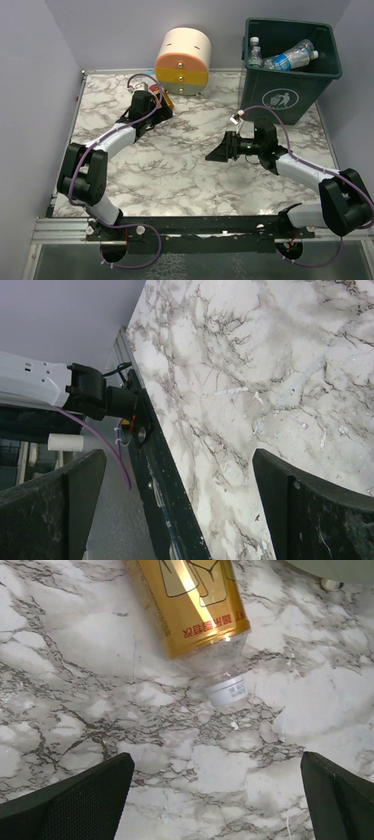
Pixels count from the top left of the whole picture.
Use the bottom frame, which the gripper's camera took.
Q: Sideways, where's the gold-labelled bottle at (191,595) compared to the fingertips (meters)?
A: left 0.016 m
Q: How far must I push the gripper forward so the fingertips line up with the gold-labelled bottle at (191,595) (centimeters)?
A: 9.4 cm
